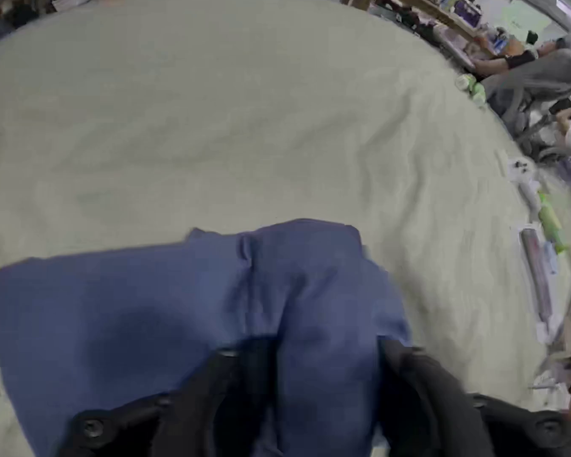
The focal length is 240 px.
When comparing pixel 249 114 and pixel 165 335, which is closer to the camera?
pixel 165 335

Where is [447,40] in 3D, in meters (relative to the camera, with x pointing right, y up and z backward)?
(0.655, 0.823, -0.660)

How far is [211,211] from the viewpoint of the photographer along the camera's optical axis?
0.16m

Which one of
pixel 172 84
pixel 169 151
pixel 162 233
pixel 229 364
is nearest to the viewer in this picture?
pixel 229 364

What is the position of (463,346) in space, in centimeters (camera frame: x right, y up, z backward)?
(16.3, -11.2, -16.6)

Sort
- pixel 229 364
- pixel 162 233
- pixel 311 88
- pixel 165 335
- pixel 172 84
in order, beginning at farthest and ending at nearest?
pixel 311 88
pixel 172 84
pixel 162 233
pixel 165 335
pixel 229 364

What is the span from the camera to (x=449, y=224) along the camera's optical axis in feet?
0.72

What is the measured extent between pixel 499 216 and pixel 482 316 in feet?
0.59

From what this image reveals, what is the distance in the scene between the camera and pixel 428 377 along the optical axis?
6.1 centimetres

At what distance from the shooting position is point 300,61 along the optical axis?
0.28 metres

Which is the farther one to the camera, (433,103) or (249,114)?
(433,103)

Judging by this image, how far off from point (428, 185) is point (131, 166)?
0.941 feet

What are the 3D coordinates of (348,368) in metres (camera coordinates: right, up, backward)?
(0.023, -0.054, -0.081)

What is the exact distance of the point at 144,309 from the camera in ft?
0.37

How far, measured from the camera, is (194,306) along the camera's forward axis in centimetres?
11.8

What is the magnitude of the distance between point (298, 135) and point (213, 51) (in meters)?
0.18

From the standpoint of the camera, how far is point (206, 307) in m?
0.12

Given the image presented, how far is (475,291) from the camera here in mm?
194

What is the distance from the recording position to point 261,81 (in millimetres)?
235

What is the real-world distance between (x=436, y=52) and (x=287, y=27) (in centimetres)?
72.1

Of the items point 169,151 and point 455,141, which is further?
point 455,141

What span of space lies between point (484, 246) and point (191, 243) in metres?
0.31

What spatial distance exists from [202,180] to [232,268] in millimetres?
77
